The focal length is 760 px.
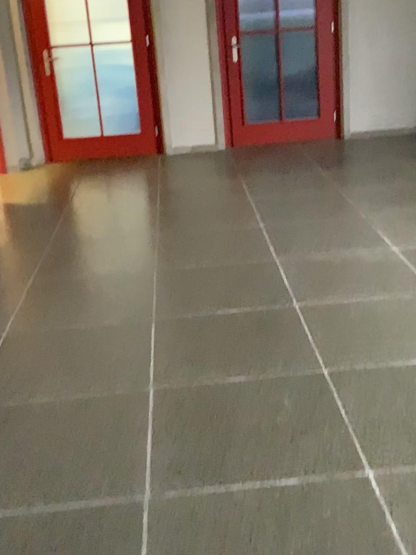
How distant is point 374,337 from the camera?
3.29 meters

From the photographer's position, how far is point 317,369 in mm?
3057

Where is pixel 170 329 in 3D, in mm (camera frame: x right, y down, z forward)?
(-172, 237, 3501)

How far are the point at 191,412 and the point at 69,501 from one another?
23.4 inches

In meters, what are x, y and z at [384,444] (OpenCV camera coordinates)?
(0.58, 0.55, 2.53)

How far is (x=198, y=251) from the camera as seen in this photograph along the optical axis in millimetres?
4503

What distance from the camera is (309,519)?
86.9 inches

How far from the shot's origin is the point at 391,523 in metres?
2.16

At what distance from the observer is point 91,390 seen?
3.02 metres

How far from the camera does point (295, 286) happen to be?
3.88m

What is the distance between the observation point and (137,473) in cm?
249

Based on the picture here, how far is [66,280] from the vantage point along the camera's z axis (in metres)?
4.23

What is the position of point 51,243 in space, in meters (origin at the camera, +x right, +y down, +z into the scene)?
(-0.99, -0.21, 4.85)
